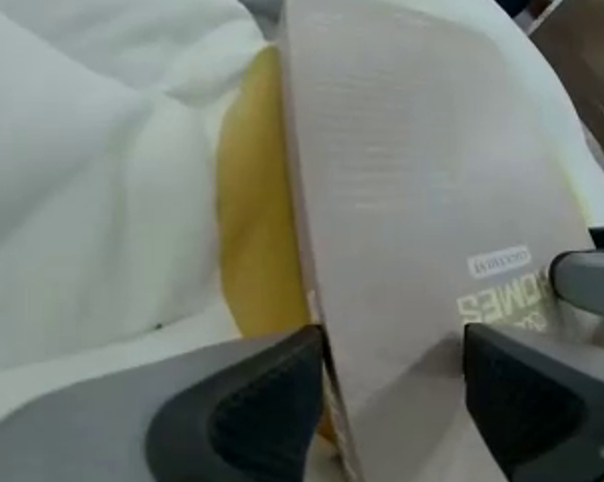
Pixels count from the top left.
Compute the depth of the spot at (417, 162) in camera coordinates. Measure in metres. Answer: 0.106 metres
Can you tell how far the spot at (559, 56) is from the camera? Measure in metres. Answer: 0.592 metres
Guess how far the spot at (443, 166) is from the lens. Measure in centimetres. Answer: 10.6 centimetres
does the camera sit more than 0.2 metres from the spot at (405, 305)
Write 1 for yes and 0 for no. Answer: 0
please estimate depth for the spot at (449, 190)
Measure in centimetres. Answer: 10.5 centimetres
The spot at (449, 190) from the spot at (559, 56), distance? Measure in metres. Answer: 1.032 metres
